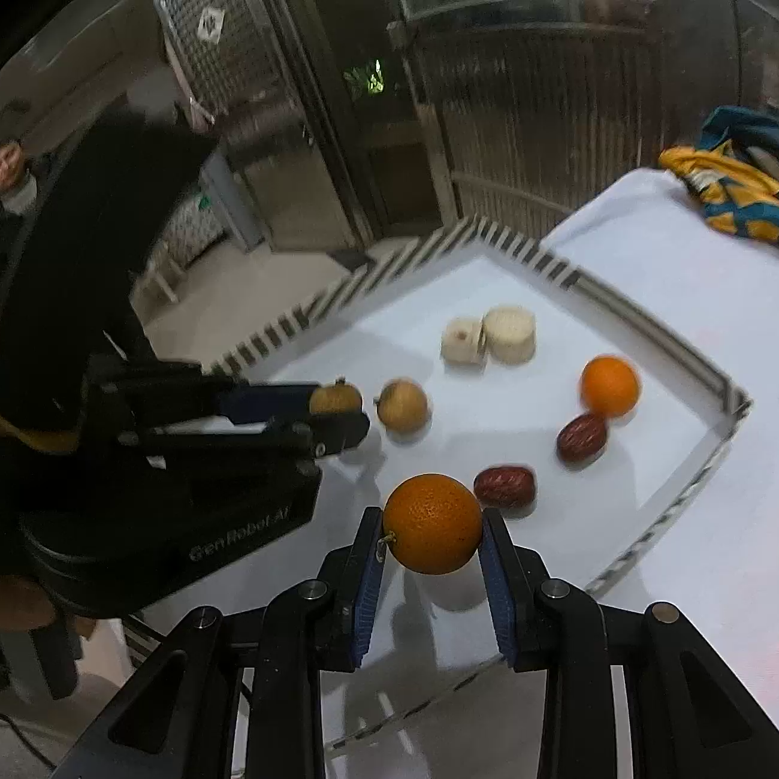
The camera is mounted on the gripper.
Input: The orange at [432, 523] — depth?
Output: Approx. 10.2 cm.
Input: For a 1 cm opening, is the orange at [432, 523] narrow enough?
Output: No.
